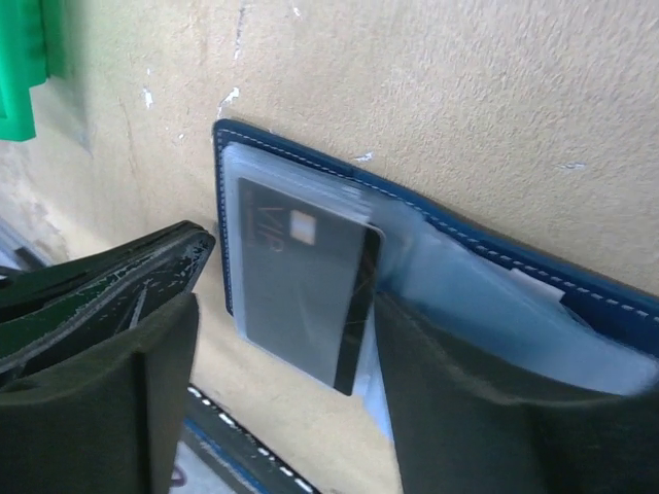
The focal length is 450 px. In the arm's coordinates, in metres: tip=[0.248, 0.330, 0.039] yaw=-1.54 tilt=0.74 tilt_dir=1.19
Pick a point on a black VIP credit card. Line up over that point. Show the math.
Black VIP credit card: at (310, 251)
Where the gripper would land: (304, 285)
Error right in the picture ≈ 0.002 m
Error up in the picture ≈ 0.016 m
Picture right, in the arm's axes = (cos(yaw), sin(yaw)) = (cos(-1.54), sin(-1.54)) = (0.031, -1.000)
Picture up, in the arm's axes = (-sin(yaw), cos(yaw)) = (1.000, 0.031)
Move = error right · picture right + error up · picture up = 0.002 · (0.031, -1.000) + 0.016 · (1.000, 0.031) = (0.016, -0.002) m
Target = tip + move = (0.248, 0.330) + (0.016, -0.002) = (0.264, 0.328) m
Length of the move = √(0.016² + (-0.002)²) = 0.016 m
Already lined up (within 0.02 m)? 0.016 < 0.02, so yes
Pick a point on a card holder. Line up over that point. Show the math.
Card holder: at (637, 319)
Where the gripper would land: (304, 285)
Error right in the picture ≈ 0.086 m
Error up in the picture ≈ 0.031 m (measured parallel to the ground, though from here the point appears below the landing spot)
Picture right, in the arm's axes = (cos(yaw), sin(yaw)) = (cos(-1.54), sin(-1.54)) = (0.031, -1.000)
Picture up, in the arm's axes = (-sin(yaw), cos(yaw)) = (1.000, 0.031)
Move = error right · picture right + error up · picture up = 0.086 · (0.031, -1.000) + 0.031 · (1.000, 0.031) = (0.034, -0.085) m
Target = tip + move = (0.248, 0.330) + (0.034, -0.085) = (0.282, 0.245) m
Length of the move = √(0.034² + (-0.085)²) = 0.092 m
Already lined up (within 0.02 m)? 0.092 ≥ 0.02, so no
